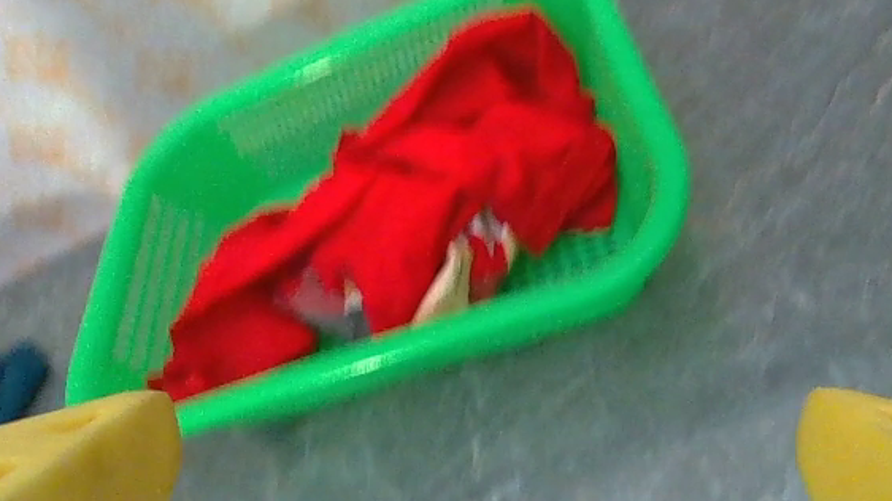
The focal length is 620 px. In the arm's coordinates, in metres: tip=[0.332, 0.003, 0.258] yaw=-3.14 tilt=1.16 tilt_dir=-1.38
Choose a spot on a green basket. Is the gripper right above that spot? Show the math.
Green basket: pixel (416, 341)
Where the gripper would land: below the image
Gap right in the image ≈ -0.099 m
Gap up in the image ≈ 0.091 m
Image right, in the arm's axes = (cos(yaw), sin(yaw)) = (cos(-3.14), sin(-3.14)) = (-1.000, -0.002)
Image up, in the arm's axes = (-sin(yaw), cos(yaw)) = (0.002, -1.000)
Move = gap right * image right + gap up * image up = -0.099 * (-1.000, -0.002) + 0.091 * (0.002, -1.000) = (0.099, -0.091) m
Target = tip + move = (0.332, 0.003) + (0.099, -0.091) = (0.431, -0.088) m
Length of the move = sqrt(0.099^2 + (-0.091)^2) = 0.134 m
Lined up (within 0.02 m)? 0.134 >= 0.02, so no
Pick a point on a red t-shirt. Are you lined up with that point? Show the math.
Red t-shirt: pixel (432, 192)
Where the gripper would land: below the image
Gap right in the image ≈ -0.104 m
Gap up in the image ≈ 0.190 m
Image right, in the arm's axes = (cos(yaw), sin(yaw)) = (cos(-3.14), sin(-3.14)) = (-1.000, -0.002)
Image up, in the arm's axes = (-sin(yaw), cos(yaw)) = (0.002, -1.000)
Move = gap right * image right + gap up * image up = -0.104 * (-1.000, -0.002) + 0.190 * (0.002, -1.000) = (0.104, -0.190) m
Target = tip + move = (0.332, 0.003) + (0.104, -0.190) = (0.436, -0.187) m
Length of the move = sqrt(0.104^2 + (-0.190)^2) = 0.217 m
Lined up (within 0.02 m)? 0.217 >= 0.02, so no
